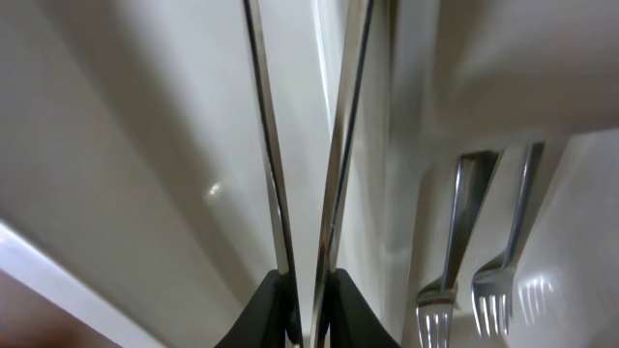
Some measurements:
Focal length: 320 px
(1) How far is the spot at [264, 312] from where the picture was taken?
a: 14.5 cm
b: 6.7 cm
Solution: b
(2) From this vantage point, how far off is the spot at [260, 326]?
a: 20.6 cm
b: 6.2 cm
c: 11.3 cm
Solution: b
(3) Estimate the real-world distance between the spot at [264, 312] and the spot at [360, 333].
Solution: 2.1 cm
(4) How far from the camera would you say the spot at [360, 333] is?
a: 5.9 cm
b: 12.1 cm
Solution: a
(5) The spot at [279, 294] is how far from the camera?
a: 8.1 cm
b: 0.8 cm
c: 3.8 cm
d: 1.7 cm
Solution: a
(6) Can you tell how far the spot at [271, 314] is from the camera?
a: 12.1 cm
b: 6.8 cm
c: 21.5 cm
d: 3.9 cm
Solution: b
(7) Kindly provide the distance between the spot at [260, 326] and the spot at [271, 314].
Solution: 0.7 cm
